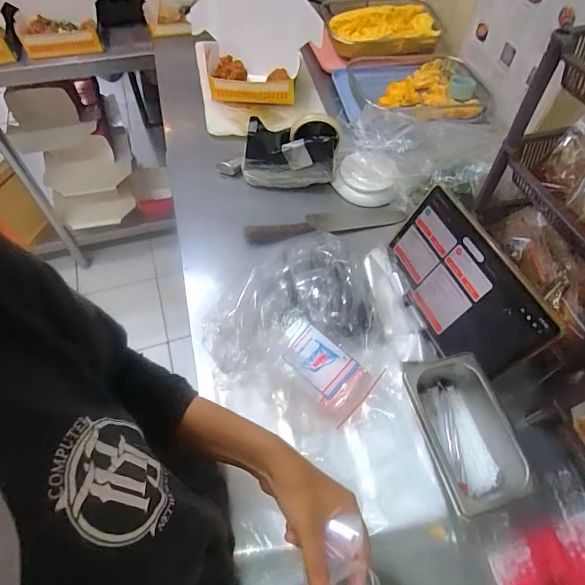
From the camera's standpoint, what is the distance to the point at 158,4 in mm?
1119

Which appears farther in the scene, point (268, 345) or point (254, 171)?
point (254, 171)

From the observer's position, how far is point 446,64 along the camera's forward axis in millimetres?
971

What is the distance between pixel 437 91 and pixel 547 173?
19.91 inches

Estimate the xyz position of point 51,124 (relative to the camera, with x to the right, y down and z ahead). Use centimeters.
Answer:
(-82.0, -57.4, 142.7)

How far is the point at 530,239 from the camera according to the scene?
2.061ft

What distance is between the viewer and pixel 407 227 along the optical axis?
626 millimetres

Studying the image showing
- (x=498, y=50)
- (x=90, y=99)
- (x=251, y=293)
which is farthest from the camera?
(x=90, y=99)

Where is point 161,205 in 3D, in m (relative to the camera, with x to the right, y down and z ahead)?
(-0.517, -0.348, 1.653)

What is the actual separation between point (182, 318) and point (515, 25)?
1.477 m

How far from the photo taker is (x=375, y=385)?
538 millimetres

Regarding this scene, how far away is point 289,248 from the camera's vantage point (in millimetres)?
663

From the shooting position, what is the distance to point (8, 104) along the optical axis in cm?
136.6

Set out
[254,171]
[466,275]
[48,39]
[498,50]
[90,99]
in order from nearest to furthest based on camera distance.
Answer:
[466,275]
[254,171]
[498,50]
[48,39]
[90,99]

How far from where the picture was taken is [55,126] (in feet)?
4.681

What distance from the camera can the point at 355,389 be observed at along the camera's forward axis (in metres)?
0.536

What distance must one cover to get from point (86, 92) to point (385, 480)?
1.794 m

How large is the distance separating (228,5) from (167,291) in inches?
44.42

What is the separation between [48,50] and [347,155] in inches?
34.90

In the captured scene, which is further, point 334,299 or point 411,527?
point 334,299

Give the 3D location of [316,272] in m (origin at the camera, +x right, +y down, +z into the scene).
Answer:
(0.037, -0.029, 0.606)

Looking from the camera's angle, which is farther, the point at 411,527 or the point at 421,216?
the point at 421,216

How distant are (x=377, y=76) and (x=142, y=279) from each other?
1281 millimetres
